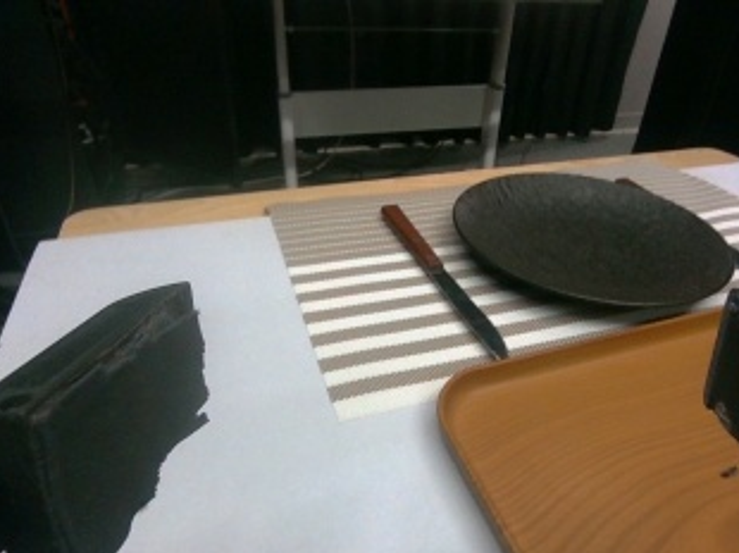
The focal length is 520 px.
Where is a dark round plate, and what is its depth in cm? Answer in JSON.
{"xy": [578, 234], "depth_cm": 41.8}
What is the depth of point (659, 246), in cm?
40.7
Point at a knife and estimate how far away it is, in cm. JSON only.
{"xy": [473, 318], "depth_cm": 32.7}
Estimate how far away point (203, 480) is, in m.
0.228
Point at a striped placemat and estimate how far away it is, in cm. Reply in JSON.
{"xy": [392, 342], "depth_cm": 31.1}
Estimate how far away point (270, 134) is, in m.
2.034
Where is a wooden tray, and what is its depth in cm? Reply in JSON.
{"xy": [613, 482], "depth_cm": 23.3}
